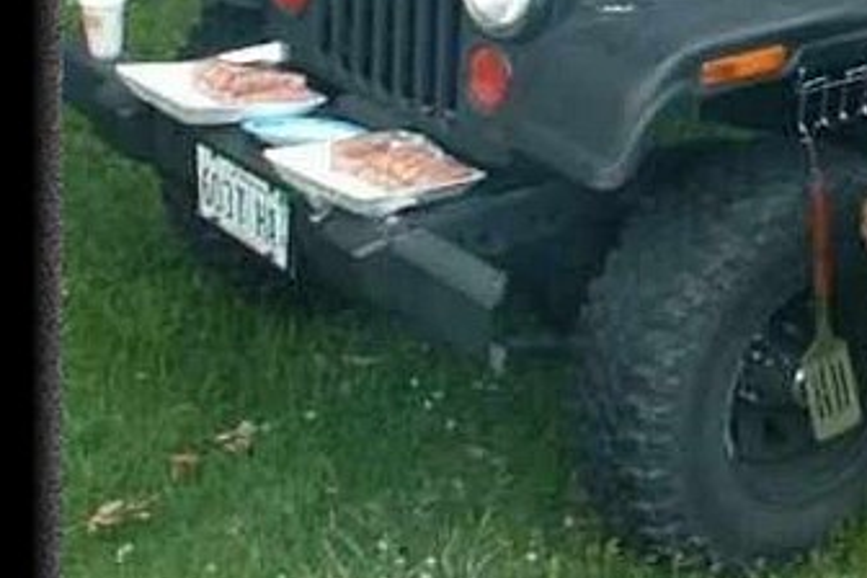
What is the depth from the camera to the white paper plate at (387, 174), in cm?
409.8
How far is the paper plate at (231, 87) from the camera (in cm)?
439.1
